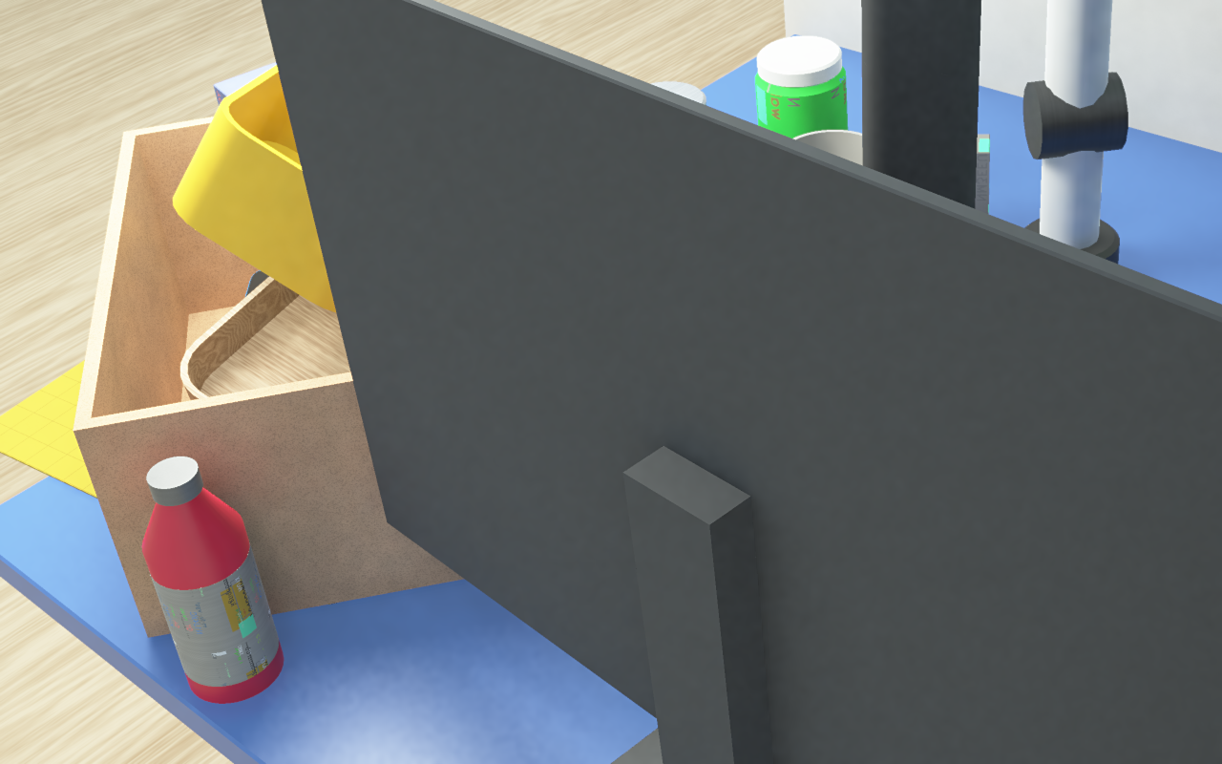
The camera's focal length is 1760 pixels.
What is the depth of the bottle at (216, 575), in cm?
102.8
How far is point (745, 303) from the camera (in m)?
0.700
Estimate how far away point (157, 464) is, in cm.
103.4
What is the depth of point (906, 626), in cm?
72.0
